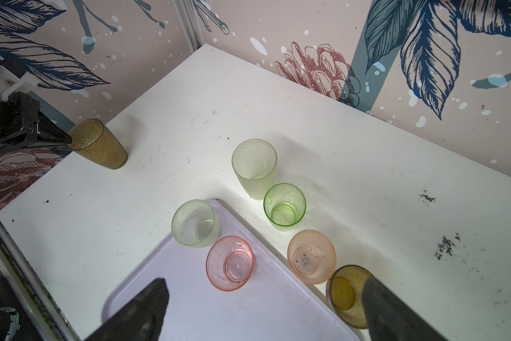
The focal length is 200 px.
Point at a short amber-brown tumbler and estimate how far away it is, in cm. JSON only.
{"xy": [96, 145], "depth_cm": 41.5}
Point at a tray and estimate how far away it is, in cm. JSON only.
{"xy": [269, 317], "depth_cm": 33.3}
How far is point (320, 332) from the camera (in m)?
0.32
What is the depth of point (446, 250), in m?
0.37
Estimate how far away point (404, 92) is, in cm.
45.4
